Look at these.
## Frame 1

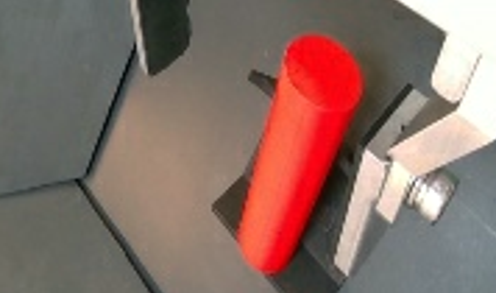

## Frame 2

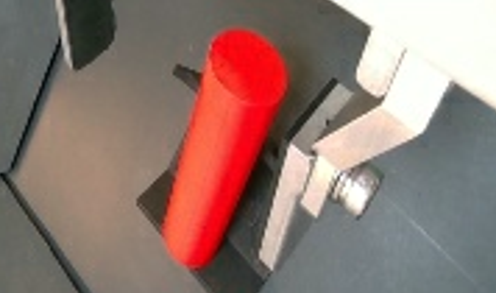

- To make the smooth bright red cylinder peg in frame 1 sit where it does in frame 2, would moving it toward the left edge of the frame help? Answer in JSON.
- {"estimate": "yes"}
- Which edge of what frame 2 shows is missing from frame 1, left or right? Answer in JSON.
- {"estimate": "right"}
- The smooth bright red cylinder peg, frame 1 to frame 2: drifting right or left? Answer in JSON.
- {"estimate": "left"}
